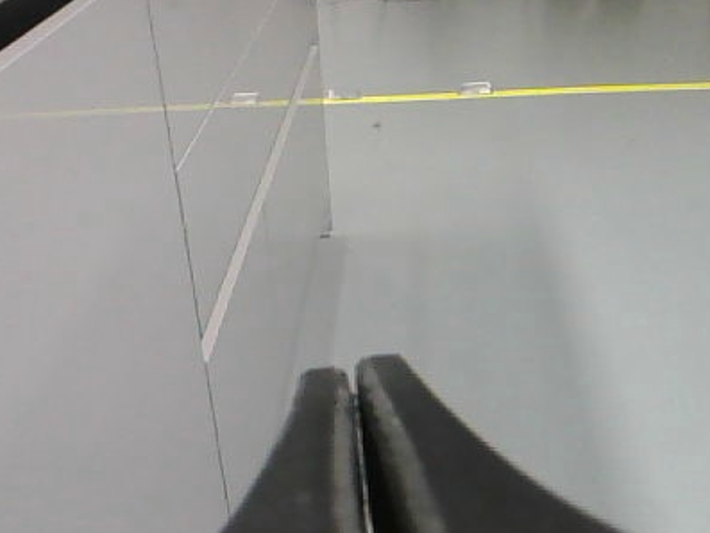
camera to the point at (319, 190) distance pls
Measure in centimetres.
194.2 cm.
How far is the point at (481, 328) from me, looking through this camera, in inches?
70.4 in.
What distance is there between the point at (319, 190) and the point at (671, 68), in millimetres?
1673 mm.
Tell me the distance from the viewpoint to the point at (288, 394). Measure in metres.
1.497 m.
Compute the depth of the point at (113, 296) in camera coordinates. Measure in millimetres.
656 mm.
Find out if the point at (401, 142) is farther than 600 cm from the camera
No.
